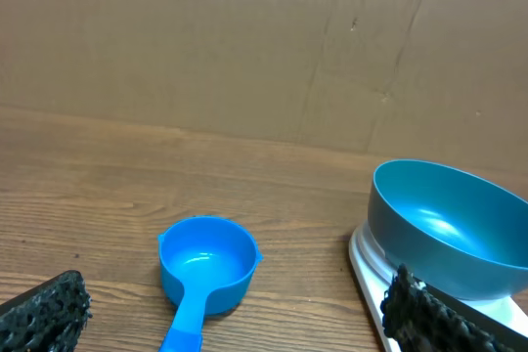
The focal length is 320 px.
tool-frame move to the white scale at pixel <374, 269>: Right: 5 inches, down: 6 inches, forward: 7 inches
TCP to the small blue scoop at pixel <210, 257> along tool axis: 7 inches
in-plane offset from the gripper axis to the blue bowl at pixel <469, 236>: Right: 10 inches, down: 6 inches
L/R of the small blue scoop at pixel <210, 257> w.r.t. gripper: Left
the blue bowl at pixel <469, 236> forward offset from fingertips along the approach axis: 9 inches
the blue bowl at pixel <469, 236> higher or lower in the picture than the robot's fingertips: Higher
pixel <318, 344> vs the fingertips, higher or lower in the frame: Lower
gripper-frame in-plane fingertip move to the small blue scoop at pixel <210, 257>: Left: 1 inch, down: 6 inches
